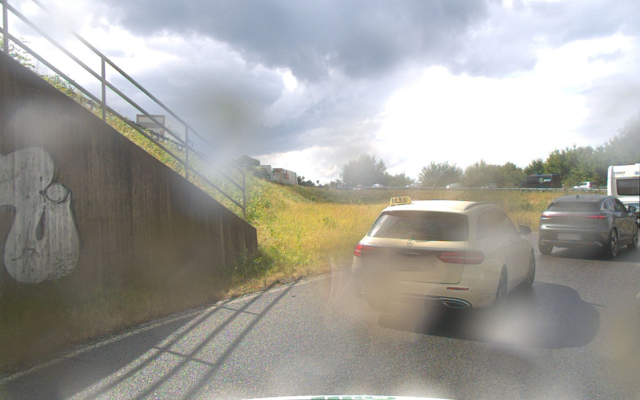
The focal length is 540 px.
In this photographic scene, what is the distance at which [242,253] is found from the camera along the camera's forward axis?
10923mm

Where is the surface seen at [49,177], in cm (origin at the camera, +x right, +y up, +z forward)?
(-410, 27, 800)

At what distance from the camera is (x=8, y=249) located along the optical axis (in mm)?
7354

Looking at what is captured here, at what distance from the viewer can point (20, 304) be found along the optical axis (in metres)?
7.28

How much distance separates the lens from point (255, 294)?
841 centimetres

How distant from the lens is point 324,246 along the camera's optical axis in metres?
17.0

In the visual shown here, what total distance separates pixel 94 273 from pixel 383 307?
16.1 feet

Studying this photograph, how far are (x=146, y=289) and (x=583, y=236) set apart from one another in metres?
10.2

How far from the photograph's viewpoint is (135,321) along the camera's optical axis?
651 centimetres

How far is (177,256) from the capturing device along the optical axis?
34.6 ft

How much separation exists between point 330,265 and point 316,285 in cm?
311

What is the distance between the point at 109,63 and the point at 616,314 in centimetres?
881

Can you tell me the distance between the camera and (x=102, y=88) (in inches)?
366

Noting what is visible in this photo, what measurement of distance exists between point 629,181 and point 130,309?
24.6m

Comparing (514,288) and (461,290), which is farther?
(514,288)

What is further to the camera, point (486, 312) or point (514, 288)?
point (514, 288)

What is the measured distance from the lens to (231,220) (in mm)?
12075

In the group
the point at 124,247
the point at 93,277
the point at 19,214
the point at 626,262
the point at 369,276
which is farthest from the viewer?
the point at 626,262

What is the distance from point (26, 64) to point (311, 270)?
21.1 ft

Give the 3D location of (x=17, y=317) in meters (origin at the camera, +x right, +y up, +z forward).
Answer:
(-3.92, -1.47, 6.84)

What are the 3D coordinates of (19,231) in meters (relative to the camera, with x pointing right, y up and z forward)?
(-4.26, -0.46, 7.50)

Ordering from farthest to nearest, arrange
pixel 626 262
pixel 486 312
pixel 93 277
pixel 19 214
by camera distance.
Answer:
1. pixel 626 262
2. pixel 93 277
3. pixel 19 214
4. pixel 486 312

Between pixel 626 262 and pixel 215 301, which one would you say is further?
pixel 626 262
